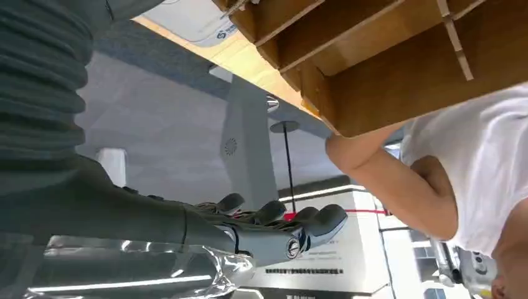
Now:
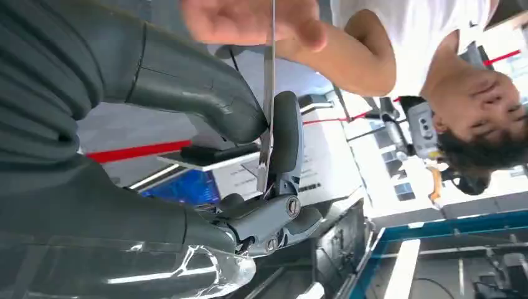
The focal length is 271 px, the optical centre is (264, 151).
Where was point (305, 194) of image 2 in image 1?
[322, 277]
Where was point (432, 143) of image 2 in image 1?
[485, 279]
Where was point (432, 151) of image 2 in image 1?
[484, 289]
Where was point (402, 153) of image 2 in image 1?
[446, 277]
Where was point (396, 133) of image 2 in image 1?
[442, 252]
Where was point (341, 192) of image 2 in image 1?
[364, 286]
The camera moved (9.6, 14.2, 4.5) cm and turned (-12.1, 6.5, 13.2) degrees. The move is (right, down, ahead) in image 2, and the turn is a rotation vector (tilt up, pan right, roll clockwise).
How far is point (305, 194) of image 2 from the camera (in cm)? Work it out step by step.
Match in image 1: (322, 277)
Lens distortion: small
Without the rotation = (322, 277) rotated by (12.1, -6.5, -13.2) degrees = (306, 200)
Disparity in y = 200 - 194 = 6 px, too small to triangulate
Depth by eye ~ 565.2 cm
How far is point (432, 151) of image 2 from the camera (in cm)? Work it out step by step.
Match in image 1: (484, 289)
Lens distortion: small
Without the rotation = (484, 289) rotated by (12.1, -6.5, -13.2) degrees = (442, 174)
Disparity in y = 174 - 151 = 23 px
Pixels from centre = 174 - 151 = 23 px
Depth = (focal length * move down - pixels from centre * move ahead) / disparity = (271 * 14.2 - 23 * 4.5) / 23 = (3848.2 - 103.5) / 23 = 3744.7 / 23 = 162.8 cm
